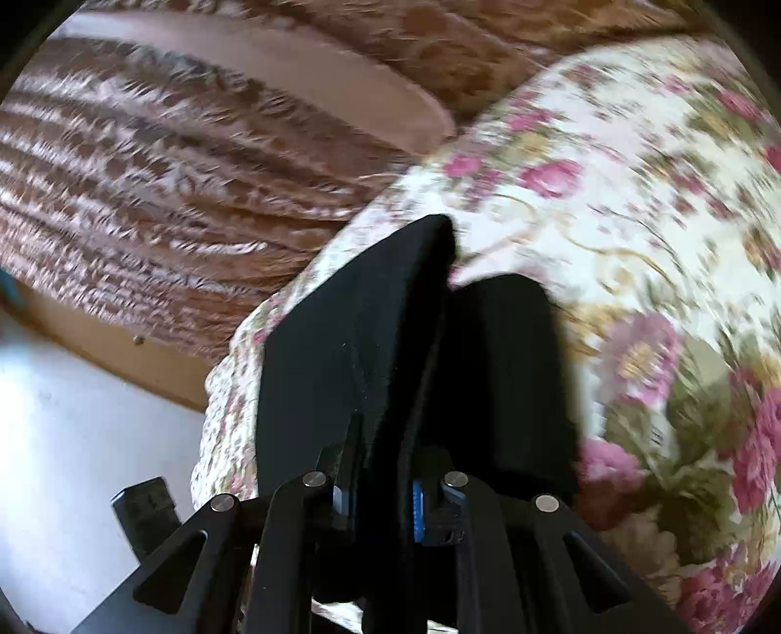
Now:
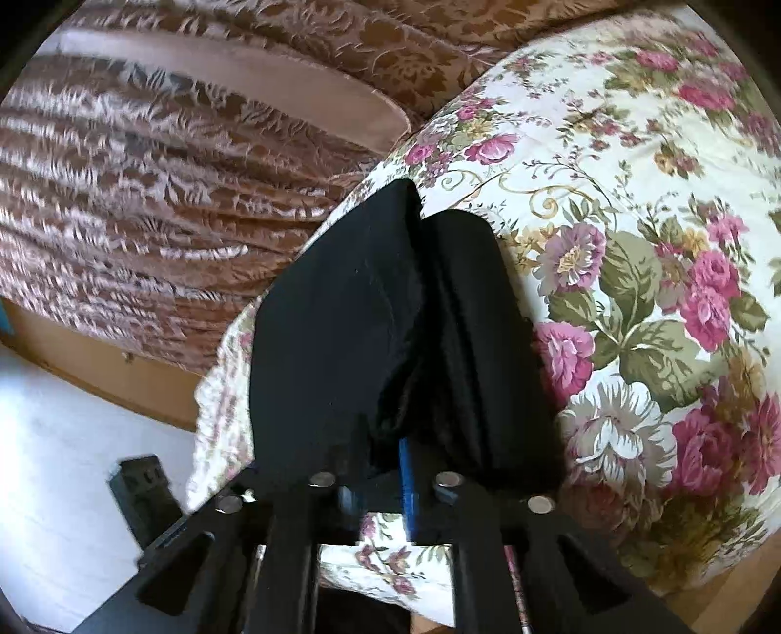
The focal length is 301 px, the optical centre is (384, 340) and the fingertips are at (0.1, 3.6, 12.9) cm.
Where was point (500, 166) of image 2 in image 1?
[561, 203]
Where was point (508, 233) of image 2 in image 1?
[565, 301]
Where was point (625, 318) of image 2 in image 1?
[679, 459]
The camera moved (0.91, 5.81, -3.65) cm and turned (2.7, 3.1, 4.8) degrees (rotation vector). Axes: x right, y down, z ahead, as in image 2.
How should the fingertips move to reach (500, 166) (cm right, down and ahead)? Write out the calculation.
Same point in image 1: (561, 203)
Lens distortion: too large to triangulate
Estimated depth ~ 24.0 cm
Right of the camera ~ 11.3 cm
Down from the camera ~ -16.9 cm
Offset = (right, down, depth) - fingertips = (11.3, -16.9, 24.0) - (0.1, 3.6, 12.9) = (11.2, -20.5, 11.1) cm
Between the fingers? no
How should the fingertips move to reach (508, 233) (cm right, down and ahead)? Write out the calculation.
Same point in image 1: (565, 301)
Lens distortion: too large to triangulate
Estimated depth ~ 20.9 cm
Right of the camera ~ 9.6 cm
Down from the camera ~ -8.3 cm
Offset = (right, down, depth) - fingertips = (9.6, -8.3, 20.9) - (0.1, 3.6, 12.9) = (9.5, -11.9, 8.0) cm
Between the fingers? no
